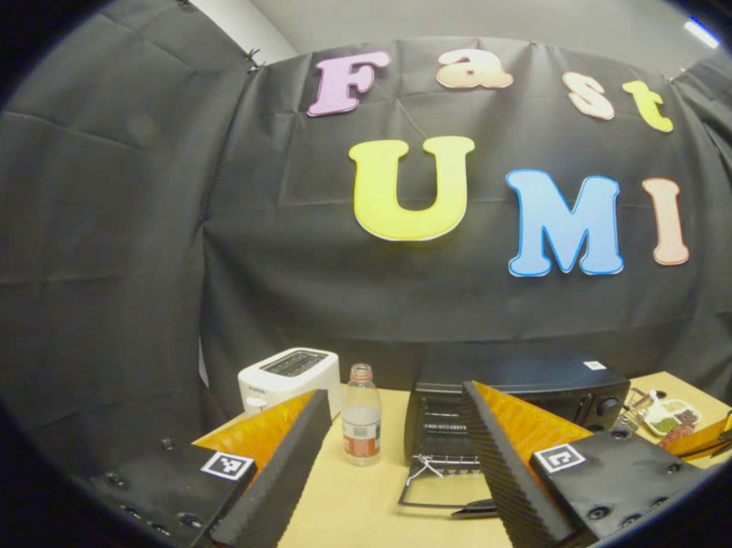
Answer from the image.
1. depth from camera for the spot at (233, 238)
~83.8 cm.
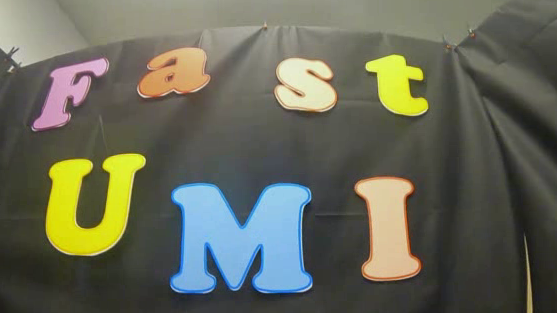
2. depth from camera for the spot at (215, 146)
~88.5 cm.
